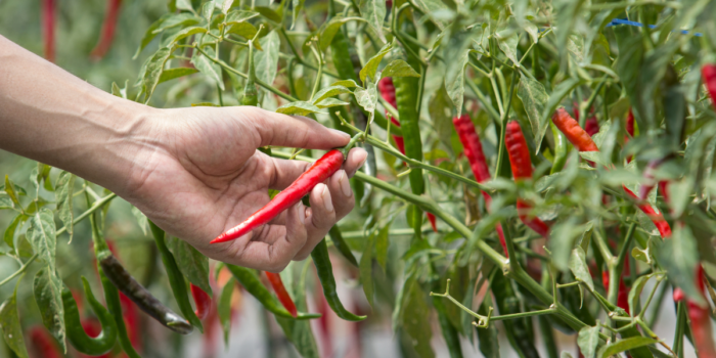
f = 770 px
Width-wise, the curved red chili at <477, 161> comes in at 0.011 m.
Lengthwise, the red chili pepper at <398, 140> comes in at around 0.113 m.
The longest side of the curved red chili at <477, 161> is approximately 0.099 m.
